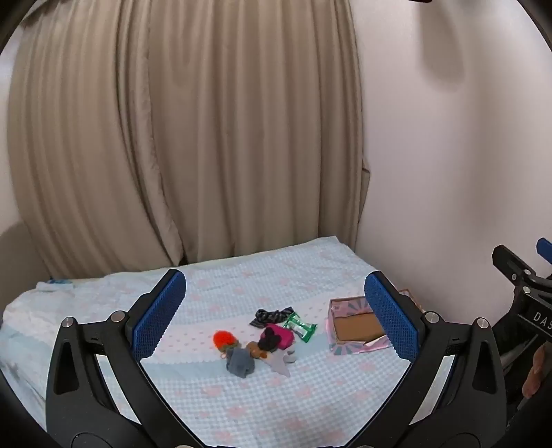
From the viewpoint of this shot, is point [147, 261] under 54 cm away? No.
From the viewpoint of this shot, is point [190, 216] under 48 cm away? No.
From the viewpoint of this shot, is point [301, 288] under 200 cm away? Yes.
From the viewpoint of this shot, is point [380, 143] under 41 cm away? No.
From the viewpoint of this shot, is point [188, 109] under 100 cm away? Yes.
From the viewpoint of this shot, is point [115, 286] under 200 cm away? Yes.
